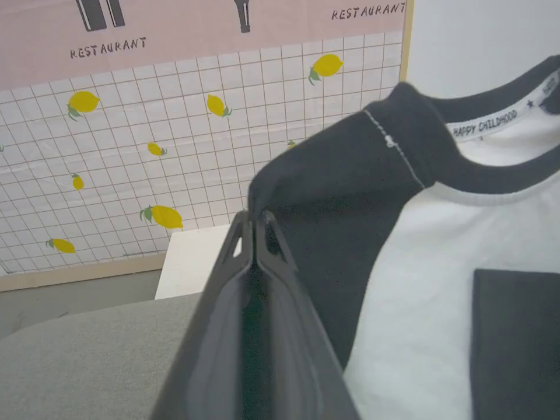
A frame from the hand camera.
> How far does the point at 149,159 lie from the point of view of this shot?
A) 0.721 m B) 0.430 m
A
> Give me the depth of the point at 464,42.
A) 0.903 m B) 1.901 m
A
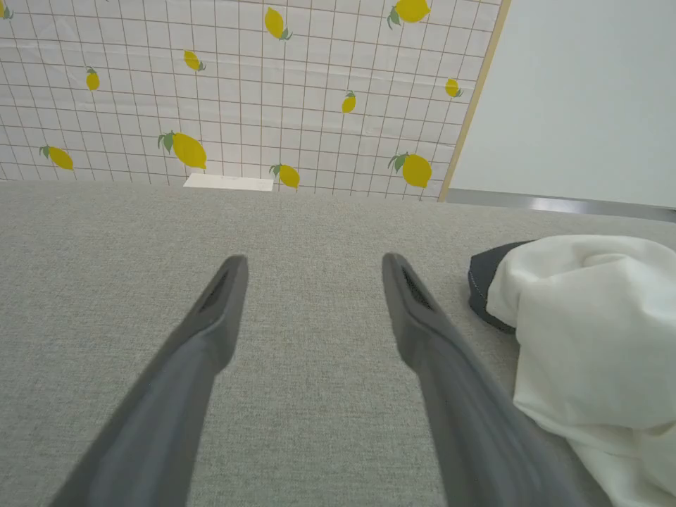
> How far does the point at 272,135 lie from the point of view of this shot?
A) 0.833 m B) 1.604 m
A
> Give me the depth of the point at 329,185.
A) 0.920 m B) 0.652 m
A
